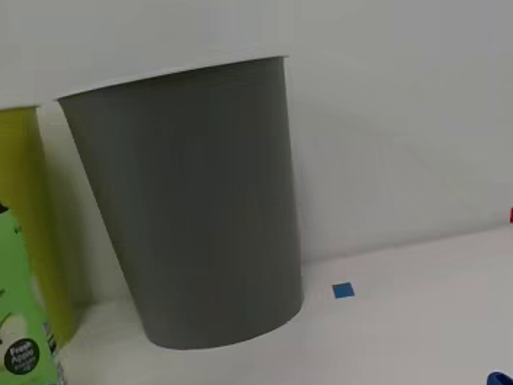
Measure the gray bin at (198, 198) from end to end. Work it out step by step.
Actual size: about 22.5 cm
Edge pixels: (170, 75), (218, 344)
Size in the image = sqrt((218 - 170)^2 + (344 - 75)^2) = 273 px
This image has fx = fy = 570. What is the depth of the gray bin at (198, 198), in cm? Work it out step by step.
Distance from the camera = focal length * actual size / size in the image = 570 * 22.5 / 273 = 47.0 cm
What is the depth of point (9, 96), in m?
0.597
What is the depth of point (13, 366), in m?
0.332
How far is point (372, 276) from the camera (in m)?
0.590
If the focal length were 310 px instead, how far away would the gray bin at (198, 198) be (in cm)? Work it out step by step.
Distance from the camera = focal length * actual size / size in the image = 310 * 22.5 / 273 = 25.5 cm
